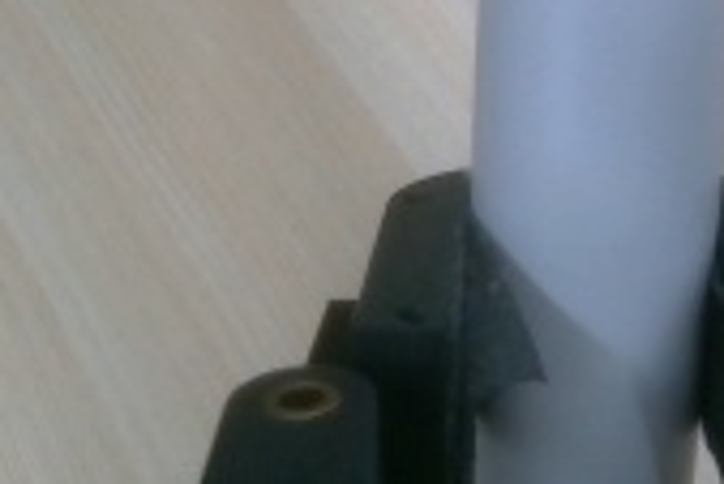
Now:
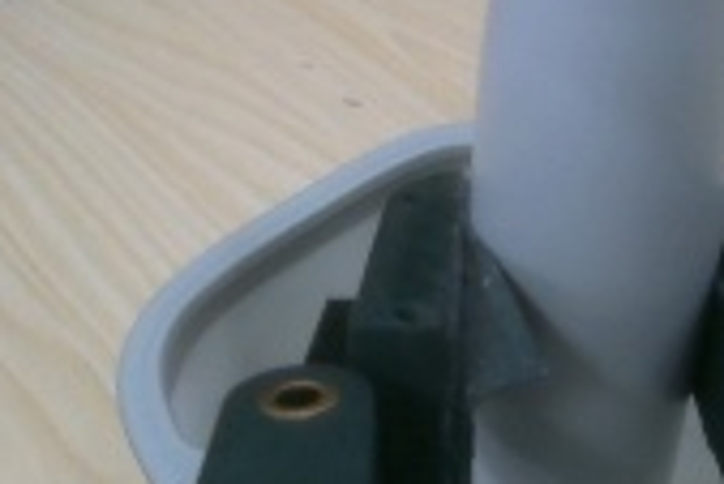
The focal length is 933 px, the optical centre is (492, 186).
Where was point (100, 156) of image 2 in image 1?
out of view
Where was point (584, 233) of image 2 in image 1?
moved
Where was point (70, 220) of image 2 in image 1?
out of view
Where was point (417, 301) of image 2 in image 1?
on the gripper
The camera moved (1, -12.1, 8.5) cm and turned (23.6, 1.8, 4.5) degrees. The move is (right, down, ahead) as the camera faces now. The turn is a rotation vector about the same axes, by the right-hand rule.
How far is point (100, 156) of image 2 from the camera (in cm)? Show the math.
Match in image 1: out of view, so can't triangulate
Depth ≈ 32.9 cm
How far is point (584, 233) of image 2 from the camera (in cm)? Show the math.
Match in image 1: it moved, so can't triangulate
Depth ≈ 8.5 cm
